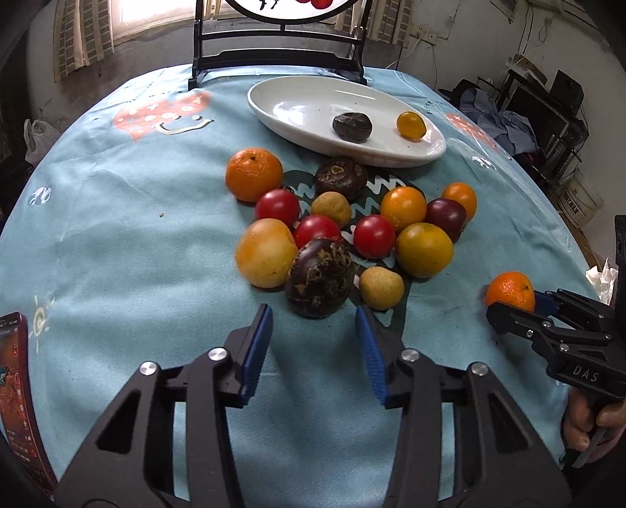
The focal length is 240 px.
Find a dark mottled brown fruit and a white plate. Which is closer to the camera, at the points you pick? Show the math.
Dark mottled brown fruit: at (320, 277), depth ≈ 11.5 cm
White plate: at (298, 108), depth ≈ 28.6 cm
Depths: 11.5 < 28.6
Closer to the camera: dark mottled brown fruit
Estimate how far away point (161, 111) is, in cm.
25.4
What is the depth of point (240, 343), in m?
0.086
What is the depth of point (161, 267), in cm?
13.6
